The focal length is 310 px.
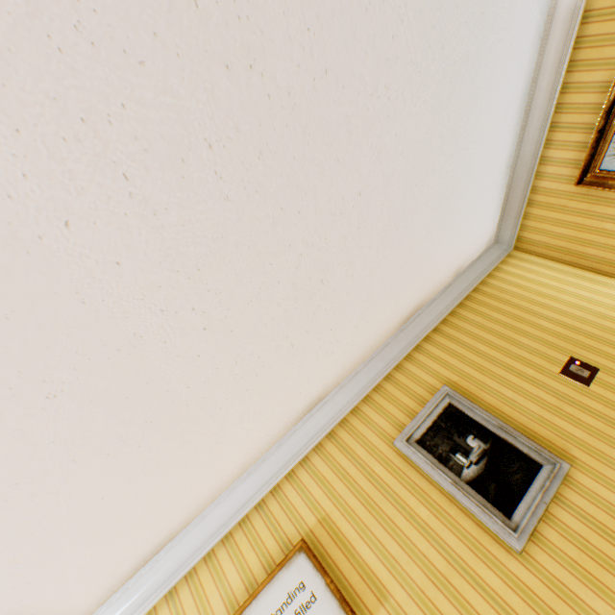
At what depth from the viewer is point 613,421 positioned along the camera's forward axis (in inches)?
94.9

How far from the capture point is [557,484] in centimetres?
217

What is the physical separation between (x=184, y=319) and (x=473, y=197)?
3064 millimetres

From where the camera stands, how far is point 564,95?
2.83m

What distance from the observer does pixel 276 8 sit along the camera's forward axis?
1.27 m

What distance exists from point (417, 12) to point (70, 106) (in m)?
1.87

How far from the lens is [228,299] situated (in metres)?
1.75

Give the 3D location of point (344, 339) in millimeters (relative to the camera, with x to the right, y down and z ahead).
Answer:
(331, 288, 2748)

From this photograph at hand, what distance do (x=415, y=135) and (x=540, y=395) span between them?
94.1 inches

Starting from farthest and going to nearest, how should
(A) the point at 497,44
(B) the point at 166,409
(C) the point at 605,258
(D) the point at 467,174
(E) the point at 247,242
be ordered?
(C) the point at 605,258 > (D) the point at 467,174 > (A) the point at 497,44 > (B) the point at 166,409 > (E) the point at 247,242

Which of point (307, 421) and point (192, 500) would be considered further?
point (307, 421)

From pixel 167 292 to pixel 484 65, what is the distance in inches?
111

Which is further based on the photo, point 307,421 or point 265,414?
point 307,421

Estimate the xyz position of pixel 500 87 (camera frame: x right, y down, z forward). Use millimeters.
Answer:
(1634, -1862, 2607)

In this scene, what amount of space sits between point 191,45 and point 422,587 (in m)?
3.13

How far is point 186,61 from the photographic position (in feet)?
3.80

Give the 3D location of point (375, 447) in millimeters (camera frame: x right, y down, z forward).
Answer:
(583, 1202, 2645)

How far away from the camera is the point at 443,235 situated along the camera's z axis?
122 inches

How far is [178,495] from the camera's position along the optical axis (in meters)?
2.21

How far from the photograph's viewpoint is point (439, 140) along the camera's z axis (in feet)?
7.82

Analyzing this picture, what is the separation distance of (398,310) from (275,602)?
2504 millimetres

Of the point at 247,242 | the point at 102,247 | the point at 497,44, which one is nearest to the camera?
the point at 102,247

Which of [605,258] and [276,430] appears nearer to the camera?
[276,430]
